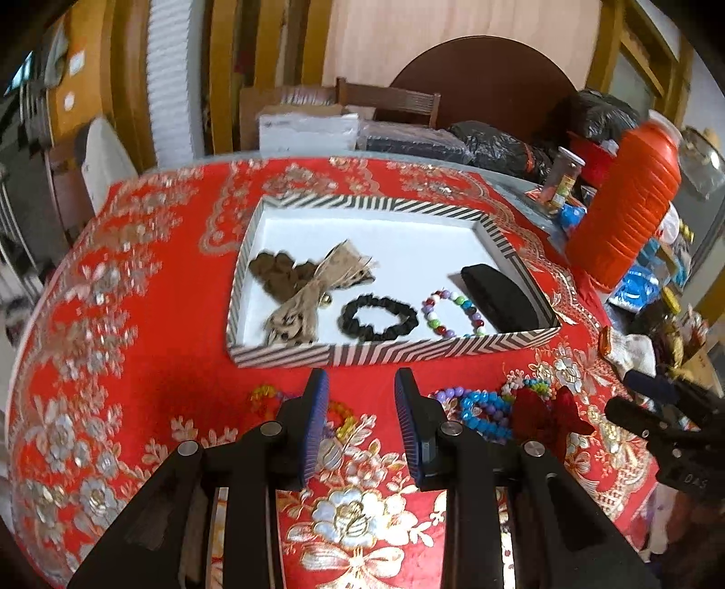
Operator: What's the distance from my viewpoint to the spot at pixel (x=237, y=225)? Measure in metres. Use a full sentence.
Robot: The distance from the camera to the spot at pixel (x=237, y=225) is 0.342 metres.
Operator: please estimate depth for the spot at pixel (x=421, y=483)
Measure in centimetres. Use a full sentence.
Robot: From the lens, the spot at pixel (x=421, y=483) is about 6.7 centimetres away.
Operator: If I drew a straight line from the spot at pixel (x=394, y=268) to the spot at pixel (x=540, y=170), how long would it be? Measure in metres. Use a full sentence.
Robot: Measured in 3D, the distance from the spot at pixel (x=394, y=268) to the spot at pixel (x=540, y=170) is 0.930 metres.
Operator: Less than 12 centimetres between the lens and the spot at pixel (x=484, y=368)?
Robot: no
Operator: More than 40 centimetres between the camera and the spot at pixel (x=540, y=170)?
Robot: yes
